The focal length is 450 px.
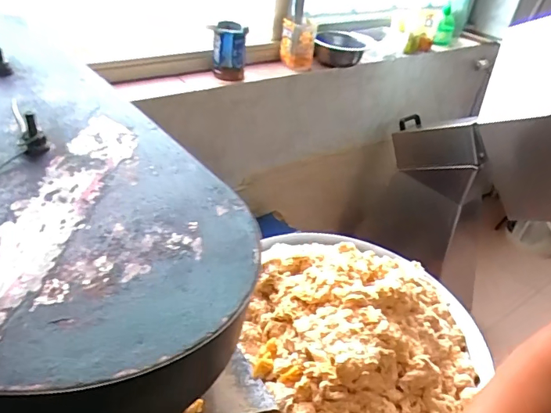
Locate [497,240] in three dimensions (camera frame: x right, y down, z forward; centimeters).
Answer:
(105.3, 16.2, 215.2)

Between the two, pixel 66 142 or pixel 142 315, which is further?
pixel 66 142

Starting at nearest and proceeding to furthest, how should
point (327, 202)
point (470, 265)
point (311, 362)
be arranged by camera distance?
point (311, 362), point (327, 202), point (470, 265)

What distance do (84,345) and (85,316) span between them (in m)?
0.025

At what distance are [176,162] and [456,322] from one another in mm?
526

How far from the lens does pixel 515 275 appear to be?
81.97 inches

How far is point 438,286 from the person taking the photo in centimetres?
76.1

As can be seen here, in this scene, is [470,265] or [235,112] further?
[470,265]

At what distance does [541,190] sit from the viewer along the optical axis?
3.351 feet

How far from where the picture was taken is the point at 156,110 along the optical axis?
1.194 m

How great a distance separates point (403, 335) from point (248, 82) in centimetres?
88.0

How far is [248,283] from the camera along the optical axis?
1.129 feet

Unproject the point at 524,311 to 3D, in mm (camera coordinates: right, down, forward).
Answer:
(1116, 471, 2030)

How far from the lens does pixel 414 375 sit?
586 mm

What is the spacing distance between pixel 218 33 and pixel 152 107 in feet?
0.854

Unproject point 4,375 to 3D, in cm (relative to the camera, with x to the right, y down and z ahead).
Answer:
(-14.8, 9.2, 24.7)

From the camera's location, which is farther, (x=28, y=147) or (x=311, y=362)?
(x=311, y=362)

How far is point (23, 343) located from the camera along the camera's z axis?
0.881 ft

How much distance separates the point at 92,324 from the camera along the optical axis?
0.953ft

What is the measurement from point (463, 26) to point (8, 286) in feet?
5.750

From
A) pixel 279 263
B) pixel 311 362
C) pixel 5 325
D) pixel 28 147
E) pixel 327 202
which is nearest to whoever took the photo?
pixel 5 325

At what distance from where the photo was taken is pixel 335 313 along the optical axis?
1.967ft

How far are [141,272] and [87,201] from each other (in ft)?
0.342
